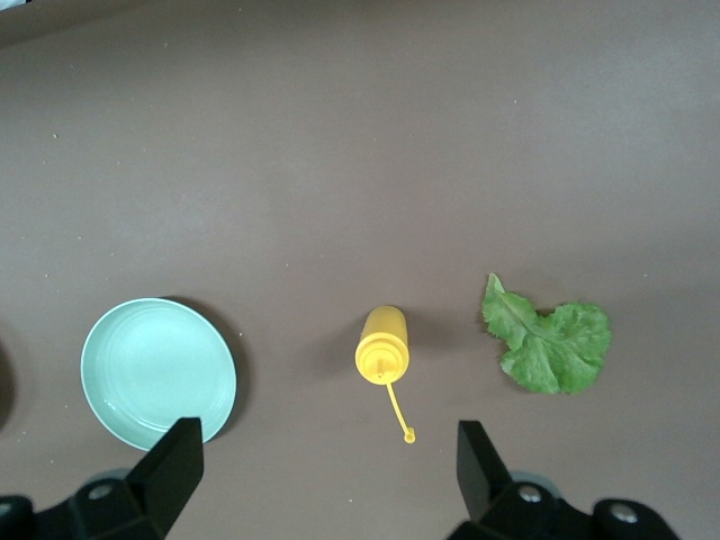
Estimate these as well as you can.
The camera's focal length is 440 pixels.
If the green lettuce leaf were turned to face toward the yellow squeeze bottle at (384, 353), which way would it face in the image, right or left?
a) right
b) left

b)

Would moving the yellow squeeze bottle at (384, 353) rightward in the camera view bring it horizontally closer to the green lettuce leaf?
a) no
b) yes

b)

